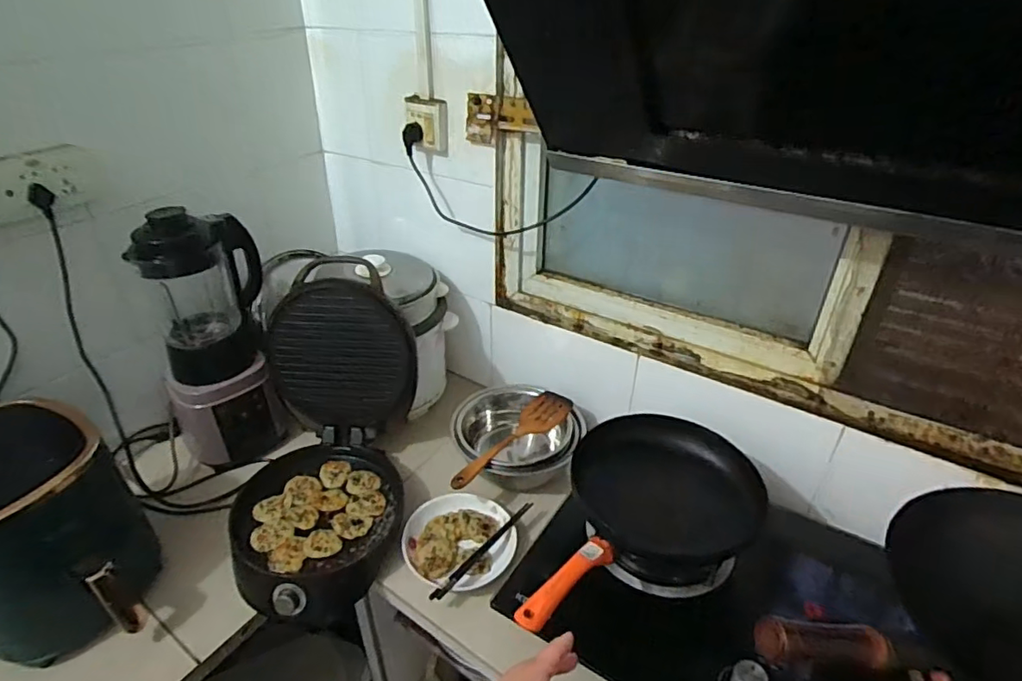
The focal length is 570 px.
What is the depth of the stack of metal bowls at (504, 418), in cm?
109.1
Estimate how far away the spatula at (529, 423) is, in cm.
104.5
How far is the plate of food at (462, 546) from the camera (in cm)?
95.3
